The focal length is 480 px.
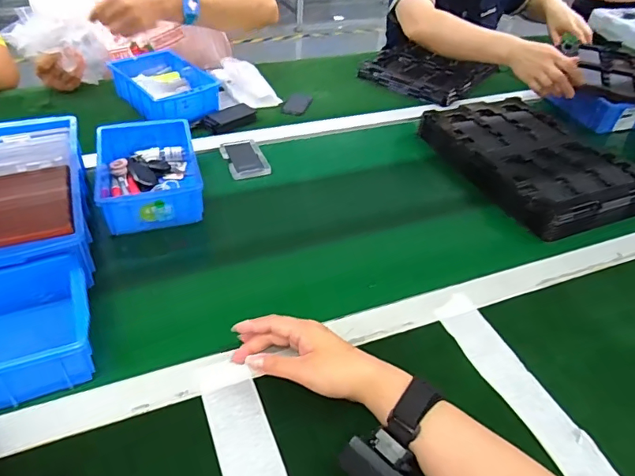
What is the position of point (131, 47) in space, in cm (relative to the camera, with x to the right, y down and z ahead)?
(-41.1, -42.0, 105.1)

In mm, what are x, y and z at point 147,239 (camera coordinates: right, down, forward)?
(-235, 3, 658)

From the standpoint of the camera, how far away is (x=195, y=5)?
2.799 ft

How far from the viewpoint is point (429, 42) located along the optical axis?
1114mm

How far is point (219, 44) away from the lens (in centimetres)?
117.2

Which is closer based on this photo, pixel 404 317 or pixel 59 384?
pixel 59 384

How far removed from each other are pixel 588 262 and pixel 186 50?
91.7 cm

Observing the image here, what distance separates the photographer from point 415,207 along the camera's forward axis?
742 millimetres

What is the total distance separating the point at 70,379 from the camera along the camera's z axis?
44.8cm

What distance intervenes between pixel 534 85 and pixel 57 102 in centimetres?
94.6

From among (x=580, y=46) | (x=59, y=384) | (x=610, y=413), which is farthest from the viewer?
(x=580, y=46)

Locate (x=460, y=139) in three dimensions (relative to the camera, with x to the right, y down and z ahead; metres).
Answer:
(0.246, -0.170, 0.832)

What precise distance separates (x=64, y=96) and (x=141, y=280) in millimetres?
502

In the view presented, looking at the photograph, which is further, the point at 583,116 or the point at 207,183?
the point at 583,116

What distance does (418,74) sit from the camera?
3.726ft

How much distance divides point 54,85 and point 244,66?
375 mm

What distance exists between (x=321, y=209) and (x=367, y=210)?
72 mm

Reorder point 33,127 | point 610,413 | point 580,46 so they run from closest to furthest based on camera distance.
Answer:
point 610,413
point 33,127
point 580,46

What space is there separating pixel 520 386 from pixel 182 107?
692 mm

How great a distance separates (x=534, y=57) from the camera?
3.197 feet

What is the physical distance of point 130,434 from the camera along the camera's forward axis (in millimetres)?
429

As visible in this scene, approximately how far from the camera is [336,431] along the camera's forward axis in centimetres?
43.0

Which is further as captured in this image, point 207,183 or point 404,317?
point 207,183
